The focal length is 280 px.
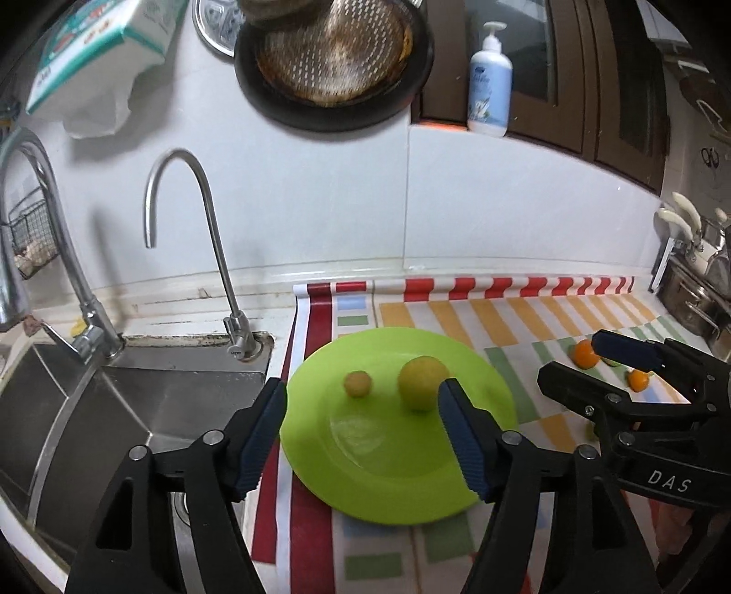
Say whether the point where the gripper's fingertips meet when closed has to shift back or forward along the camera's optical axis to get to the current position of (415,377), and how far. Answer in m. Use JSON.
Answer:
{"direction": "forward", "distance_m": 0.105}

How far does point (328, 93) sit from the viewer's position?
22.7 cm

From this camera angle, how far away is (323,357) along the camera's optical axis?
0.966 feet

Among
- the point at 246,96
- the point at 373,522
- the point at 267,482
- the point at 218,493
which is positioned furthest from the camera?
the point at 246,96

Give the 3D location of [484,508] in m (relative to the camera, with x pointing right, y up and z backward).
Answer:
(0.098, -0.158, -0.168)

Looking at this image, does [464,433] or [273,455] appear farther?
[273,455]

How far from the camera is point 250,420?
8.5 cm

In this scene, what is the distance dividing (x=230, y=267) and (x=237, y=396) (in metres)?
0.191

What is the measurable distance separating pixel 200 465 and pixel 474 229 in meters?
0.408

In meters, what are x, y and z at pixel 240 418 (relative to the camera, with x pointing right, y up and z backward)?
(-0.042, -0.037, -0.086)

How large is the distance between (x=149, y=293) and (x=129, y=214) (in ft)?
0.456

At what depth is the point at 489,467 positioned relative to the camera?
0.220 ft

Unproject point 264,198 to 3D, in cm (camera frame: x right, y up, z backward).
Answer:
(-12.6, 14.6, -32.7)

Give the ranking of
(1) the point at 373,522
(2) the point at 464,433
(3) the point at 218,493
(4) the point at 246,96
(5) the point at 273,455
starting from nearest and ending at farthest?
(3) the point at 218,493
(2) the point at 464,433
(1) the point at 373,522
(5) the point at 273,455
(4) the point at 246,96

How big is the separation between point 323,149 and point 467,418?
32.5cm

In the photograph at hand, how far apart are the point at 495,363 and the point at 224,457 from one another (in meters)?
0.308

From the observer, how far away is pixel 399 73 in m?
0.215

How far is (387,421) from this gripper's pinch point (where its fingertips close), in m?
0.133

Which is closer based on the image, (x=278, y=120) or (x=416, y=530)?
(x=416, y=530)

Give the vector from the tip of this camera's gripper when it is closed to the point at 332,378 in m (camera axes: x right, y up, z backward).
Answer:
(-0.030, -0.033, -0.148)

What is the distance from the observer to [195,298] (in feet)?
1.262

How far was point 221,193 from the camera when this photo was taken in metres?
0.314

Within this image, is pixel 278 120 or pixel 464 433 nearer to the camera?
pixel 464 433

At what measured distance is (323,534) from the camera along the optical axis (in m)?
0.158

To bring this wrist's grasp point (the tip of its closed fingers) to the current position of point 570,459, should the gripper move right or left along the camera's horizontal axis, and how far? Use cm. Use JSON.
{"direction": "right", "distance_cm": 6.8}

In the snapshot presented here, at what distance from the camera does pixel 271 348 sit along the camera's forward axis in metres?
0.346

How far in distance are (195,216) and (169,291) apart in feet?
0.454
